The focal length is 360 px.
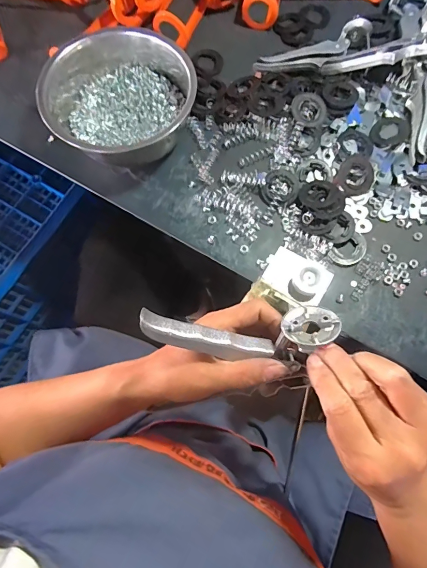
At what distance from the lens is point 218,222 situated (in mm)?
464

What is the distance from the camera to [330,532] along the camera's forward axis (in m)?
0.437

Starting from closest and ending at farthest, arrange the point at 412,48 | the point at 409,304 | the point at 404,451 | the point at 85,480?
1. the point at 404,451
2. the point at 85,480
3. the point at 409,304
4. the point at 412,48

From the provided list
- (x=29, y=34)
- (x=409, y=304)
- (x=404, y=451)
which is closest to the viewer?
(x=404, y=451)

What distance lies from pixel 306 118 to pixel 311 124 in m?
0.012

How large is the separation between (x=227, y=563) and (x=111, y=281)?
382mm

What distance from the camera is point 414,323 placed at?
416 millimetres

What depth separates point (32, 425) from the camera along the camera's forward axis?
12.61 inches

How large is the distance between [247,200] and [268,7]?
32.2 centimetres

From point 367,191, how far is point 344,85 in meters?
0.151

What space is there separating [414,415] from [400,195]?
32.9 cm

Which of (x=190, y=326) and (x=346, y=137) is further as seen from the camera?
(x=346, y=137)

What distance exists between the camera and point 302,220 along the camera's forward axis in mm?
454

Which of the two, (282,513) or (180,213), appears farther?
(180,213)

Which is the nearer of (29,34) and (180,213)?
(180,213)

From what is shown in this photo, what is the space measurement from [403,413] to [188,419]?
30.0cm

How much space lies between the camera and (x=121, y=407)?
0.311 m

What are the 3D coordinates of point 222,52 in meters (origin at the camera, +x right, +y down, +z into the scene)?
(0.015, -0.359, 0.570)

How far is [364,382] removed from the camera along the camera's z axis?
9.29 inches

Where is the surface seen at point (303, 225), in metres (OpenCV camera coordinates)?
(0.114, -0.073, 0.453)

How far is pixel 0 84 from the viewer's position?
54.5 cm

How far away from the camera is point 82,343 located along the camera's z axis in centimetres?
49.5

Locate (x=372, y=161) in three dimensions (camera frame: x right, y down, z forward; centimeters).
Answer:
(21.1, -16.2, 47.3)
